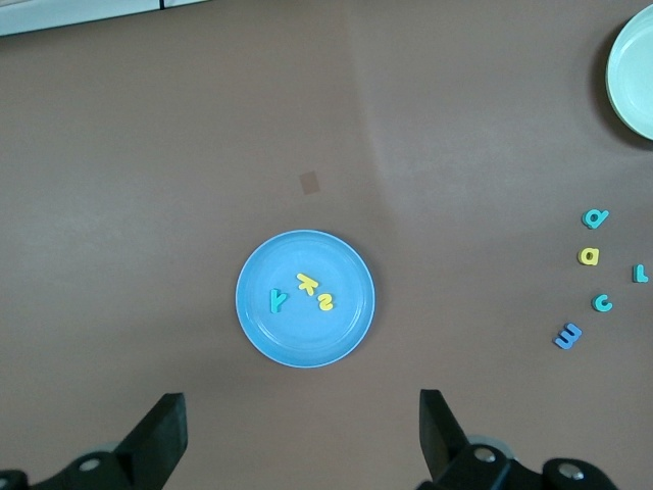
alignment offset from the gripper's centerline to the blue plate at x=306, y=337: 2.4 cm left / 10.3 cm down.
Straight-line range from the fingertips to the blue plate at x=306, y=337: 42.3 cm.
